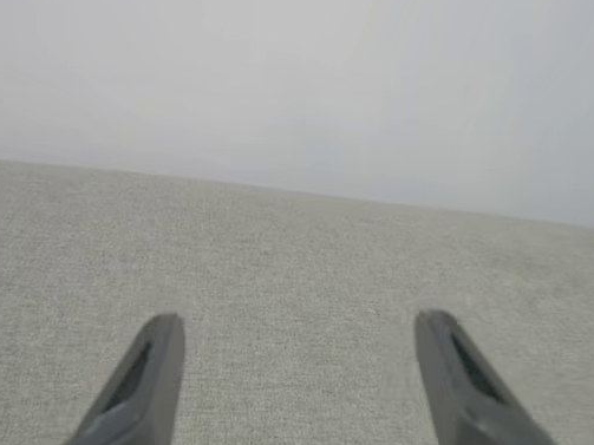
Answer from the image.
[request] Need the closer of the spot at pixel (435, 293) and the spot at pixel (489, 405) to the camera.
[reply] the spot at pixel (489, 405)
[request] Need the closer of the spot at pixel (148, 241) and the spot at pixel (497, 159) to the camera.
[reply] the spot at pixel (148, 241)
[request] Tell me how far it is between the spot at pixel (435, 293) and the spot at pixel (497, 159).
[reply] 36cm
[request] What is the Euclidean distance between the spot at pixel (97, 45) and the spot at pixel (364, 69)?
[reply] 25cm
[request] distance camera the spot at pixel (364, 69)
[reply] 59cm
[request] The spot at pixel (86, 66) is less than 100cm from camera, true? Return a boolean.
[reply] true
[request] In this picture, how far from the camera is the spot at pixel (97, 45)?
[reply] 54cm
